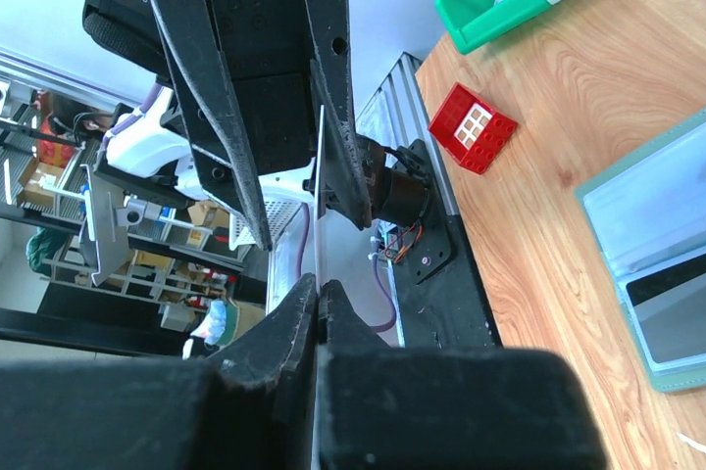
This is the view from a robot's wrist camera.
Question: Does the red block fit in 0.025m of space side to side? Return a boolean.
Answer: false

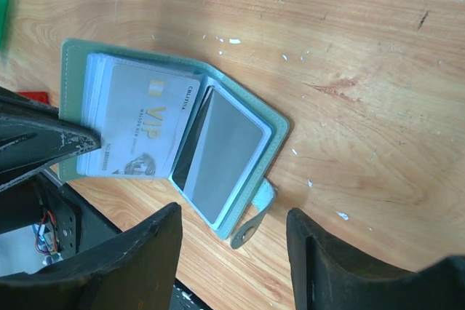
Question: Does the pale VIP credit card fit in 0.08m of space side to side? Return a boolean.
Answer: true

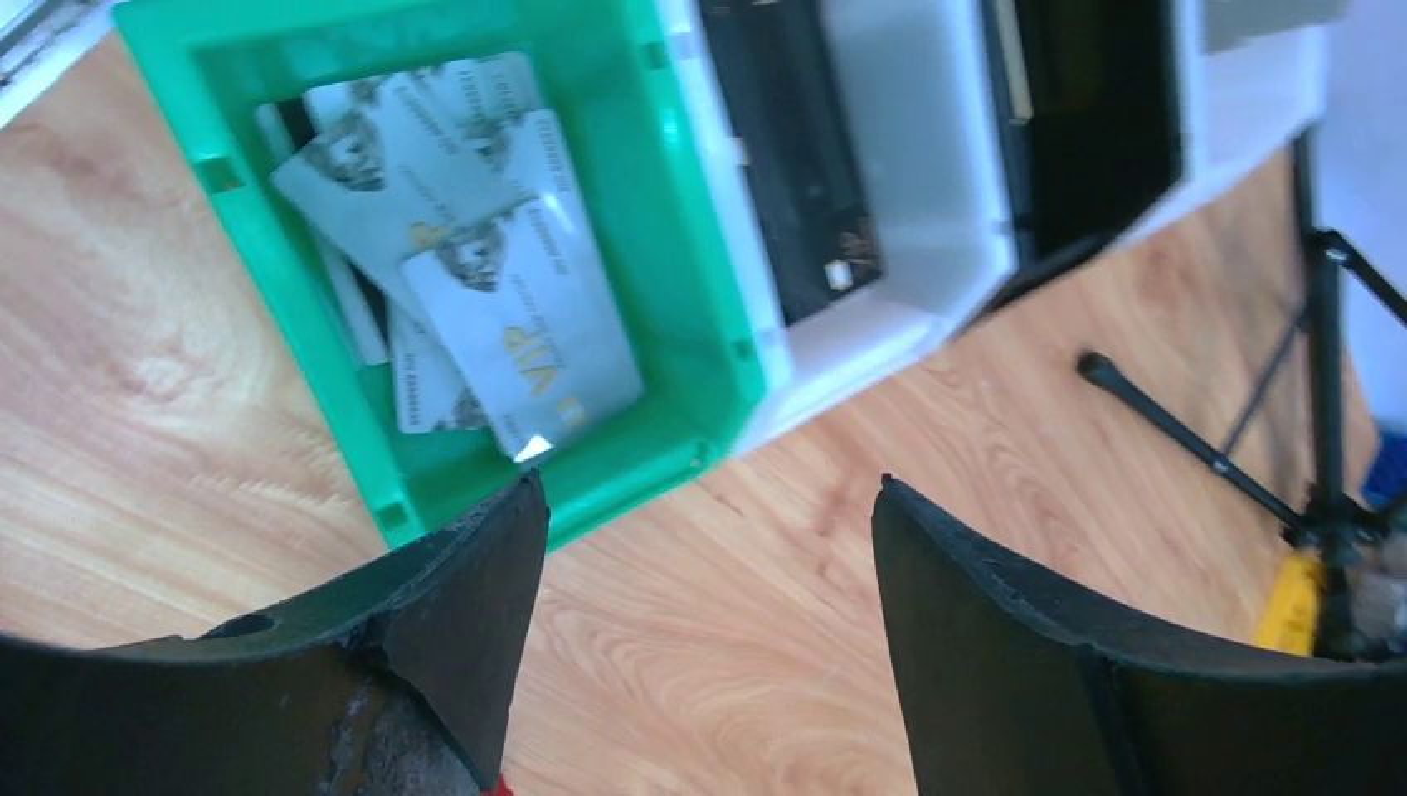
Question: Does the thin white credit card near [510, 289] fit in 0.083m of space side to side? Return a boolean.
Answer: true

